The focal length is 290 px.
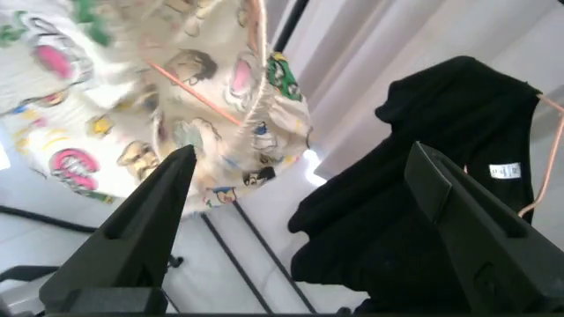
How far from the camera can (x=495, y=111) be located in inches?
16.03

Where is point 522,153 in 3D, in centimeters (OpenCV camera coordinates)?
(32.1, -0.5, 36.5)

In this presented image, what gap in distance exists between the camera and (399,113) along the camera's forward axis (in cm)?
60.3

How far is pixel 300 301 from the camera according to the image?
3.566 feet

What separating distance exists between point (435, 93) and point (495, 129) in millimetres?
149

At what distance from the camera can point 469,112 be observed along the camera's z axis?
17.73 inches

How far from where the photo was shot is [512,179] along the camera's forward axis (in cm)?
36.0

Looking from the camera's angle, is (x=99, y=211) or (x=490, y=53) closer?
(x=490, y=53)

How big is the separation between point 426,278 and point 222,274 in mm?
778

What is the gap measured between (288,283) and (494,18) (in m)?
1.049

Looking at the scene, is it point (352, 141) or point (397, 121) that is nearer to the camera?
point (397, 121)

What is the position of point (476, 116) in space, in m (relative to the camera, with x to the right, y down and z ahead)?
(0.306, -0.063, 0.431)

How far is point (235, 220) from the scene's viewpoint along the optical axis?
1.156 meters

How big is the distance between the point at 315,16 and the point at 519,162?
0.825 metres

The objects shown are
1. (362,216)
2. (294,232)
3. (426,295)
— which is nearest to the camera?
(426,295)

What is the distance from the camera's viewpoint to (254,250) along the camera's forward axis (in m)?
1.126

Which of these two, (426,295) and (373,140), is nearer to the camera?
(426,295)

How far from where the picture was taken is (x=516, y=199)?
356mm

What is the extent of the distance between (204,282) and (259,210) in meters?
0.351

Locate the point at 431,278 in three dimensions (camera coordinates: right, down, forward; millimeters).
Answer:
(237, 188, 433)

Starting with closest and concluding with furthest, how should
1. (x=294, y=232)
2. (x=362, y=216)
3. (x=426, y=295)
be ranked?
1. (x=426, y=295)
2. (x=362, y=216)
3. (x=294, y=232)

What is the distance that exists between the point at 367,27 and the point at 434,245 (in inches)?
27.83

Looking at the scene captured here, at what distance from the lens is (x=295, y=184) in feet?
4.270
